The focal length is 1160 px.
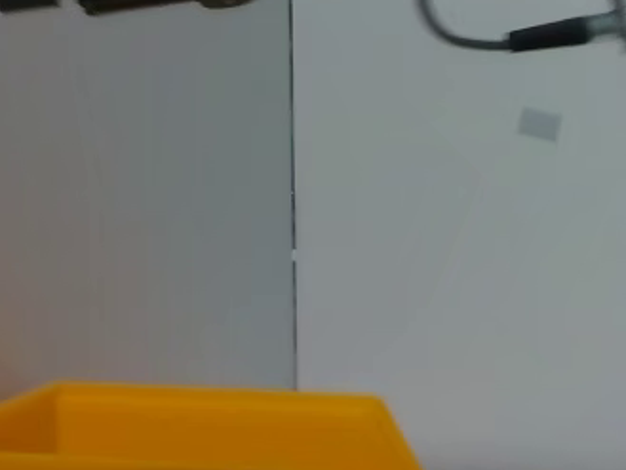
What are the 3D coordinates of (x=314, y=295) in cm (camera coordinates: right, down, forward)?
(0.2, 4.9, 93.3)

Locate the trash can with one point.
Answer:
(166, 463)

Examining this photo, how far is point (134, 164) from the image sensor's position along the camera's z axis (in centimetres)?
73.0

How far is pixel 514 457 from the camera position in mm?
889

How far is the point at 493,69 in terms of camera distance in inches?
34.19

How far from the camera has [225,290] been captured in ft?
2.749

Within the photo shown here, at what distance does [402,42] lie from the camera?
2.923 ft

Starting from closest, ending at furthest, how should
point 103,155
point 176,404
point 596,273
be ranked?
1. point 176,404
2. point 103,155
3. point 596,273

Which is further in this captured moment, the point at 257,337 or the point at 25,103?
the point at 257,337

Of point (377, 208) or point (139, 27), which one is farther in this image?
point (377, 208)

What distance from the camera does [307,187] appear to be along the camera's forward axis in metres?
0.928

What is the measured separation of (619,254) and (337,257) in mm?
219

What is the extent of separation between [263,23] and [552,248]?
0.913 feet

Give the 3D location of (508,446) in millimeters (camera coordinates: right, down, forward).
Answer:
(149, 160, 889)

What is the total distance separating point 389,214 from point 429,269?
0.175 feet

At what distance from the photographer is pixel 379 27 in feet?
2.940

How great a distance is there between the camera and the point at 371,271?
3.004ft

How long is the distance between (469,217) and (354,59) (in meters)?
0.154
